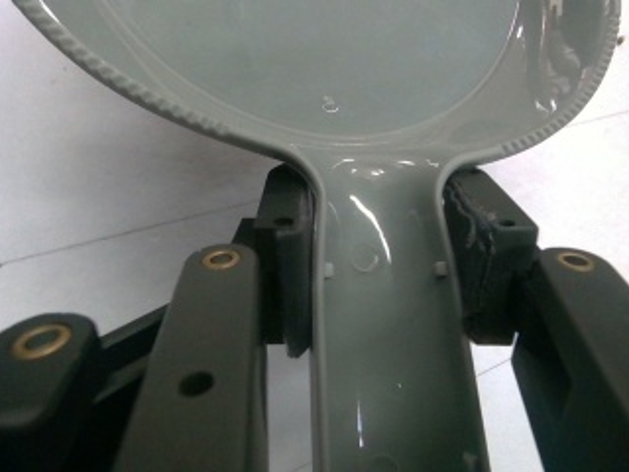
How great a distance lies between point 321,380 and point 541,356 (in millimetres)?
40

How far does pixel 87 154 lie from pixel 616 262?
0.769ft

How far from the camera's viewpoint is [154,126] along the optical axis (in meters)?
0.17

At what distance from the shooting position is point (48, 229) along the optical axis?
15.0cm

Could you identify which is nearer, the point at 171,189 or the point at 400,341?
the point at 400,341

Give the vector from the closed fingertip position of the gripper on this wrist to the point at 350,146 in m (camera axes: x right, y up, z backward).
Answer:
(-0.003, 0.019, -0.006)

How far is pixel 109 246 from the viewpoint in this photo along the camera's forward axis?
15.2 centimetres

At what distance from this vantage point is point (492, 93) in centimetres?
13.1

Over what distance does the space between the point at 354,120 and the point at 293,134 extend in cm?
2.1

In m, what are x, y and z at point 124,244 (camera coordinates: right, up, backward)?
(-0.066, -0.003, -0.153)

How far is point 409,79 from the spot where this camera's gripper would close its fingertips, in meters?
0.05

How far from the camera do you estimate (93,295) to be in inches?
5.70

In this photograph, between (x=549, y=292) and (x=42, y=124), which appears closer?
(x=549, y=292)

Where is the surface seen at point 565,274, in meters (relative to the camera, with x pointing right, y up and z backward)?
(0.044, -0.007, -0.072)

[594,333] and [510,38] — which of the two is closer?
[594,333]

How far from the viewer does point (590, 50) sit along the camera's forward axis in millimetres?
122

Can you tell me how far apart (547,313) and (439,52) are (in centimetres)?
9.9

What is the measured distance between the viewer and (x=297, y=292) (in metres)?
0.08

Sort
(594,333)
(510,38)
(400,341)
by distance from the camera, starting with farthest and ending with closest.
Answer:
(510,38), (400,341), (594,333)

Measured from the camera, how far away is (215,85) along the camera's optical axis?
119 millimetres

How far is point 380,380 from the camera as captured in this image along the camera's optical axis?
3.22 inches

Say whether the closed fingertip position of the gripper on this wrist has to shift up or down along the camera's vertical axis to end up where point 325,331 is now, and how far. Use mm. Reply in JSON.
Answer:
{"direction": "down", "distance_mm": 24}

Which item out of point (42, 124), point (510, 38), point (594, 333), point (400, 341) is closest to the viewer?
point (594, 333)

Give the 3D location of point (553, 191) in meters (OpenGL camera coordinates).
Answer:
(0.119, 0.022, -0.204)

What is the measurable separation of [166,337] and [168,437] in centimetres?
1.7

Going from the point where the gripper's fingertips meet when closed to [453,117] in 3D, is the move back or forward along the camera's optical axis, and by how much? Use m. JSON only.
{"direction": "forward", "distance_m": 0.021}

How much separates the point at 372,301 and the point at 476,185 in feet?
0.12
